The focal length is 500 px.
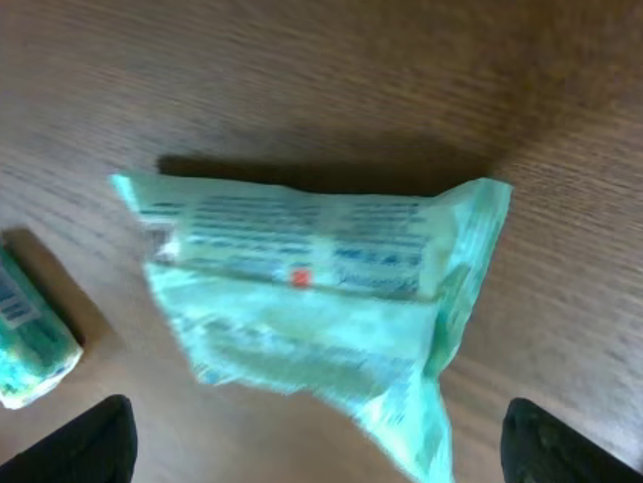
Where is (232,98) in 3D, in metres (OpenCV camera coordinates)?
(-0.028, -0.045, 0.155)

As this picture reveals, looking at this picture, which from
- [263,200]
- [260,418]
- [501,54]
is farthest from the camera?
[260,418]

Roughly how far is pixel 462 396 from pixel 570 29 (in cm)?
10.7

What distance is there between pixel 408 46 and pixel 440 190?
0.038m

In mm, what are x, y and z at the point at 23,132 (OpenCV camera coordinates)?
(-126, -46, 207)

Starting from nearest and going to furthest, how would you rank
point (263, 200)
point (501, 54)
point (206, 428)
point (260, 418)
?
point (501, 54)
point (263, 200)
point (260, 418)
point (206, 428)

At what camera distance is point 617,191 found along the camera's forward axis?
11.6 centimetres

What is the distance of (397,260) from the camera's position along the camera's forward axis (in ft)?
0.392

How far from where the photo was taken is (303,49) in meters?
0.138

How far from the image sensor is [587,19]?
0.349 feet

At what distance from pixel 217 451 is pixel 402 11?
0.198 metres

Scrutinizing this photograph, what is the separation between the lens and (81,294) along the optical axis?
0.231 meters

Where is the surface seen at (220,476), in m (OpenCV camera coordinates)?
(-0.048, 0.111, 0.234)

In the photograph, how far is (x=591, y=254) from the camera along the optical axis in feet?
0.405

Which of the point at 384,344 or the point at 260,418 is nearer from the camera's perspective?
the point at 384,344

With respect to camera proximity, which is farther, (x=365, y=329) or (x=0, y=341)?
(x=0, y=341)

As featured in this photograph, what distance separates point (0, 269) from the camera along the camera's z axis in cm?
23.6

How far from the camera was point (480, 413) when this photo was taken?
0.509 feet

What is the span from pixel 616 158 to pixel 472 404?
8.4 centimetres

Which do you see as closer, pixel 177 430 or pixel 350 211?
pixel 350 211

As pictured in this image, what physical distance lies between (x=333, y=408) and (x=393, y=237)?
90 mm

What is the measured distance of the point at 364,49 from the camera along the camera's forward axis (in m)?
0.131

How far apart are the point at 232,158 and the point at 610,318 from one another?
4.67 inches
